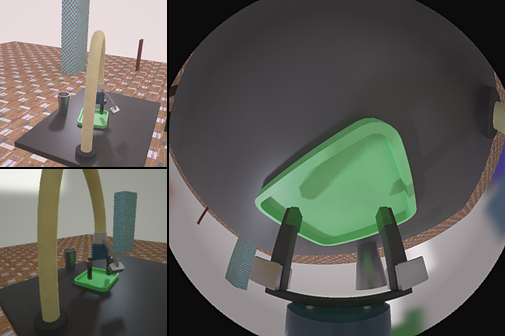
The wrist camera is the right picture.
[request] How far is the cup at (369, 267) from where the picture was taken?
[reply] 16.5 cm
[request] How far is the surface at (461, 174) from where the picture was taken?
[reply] 11.5 cm
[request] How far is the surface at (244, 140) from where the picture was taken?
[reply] 8.5 cm
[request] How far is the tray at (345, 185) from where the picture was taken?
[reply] 11.2 cm
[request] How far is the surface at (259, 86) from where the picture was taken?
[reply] 6.1 cm
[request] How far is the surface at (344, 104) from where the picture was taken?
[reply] 7.5 cm
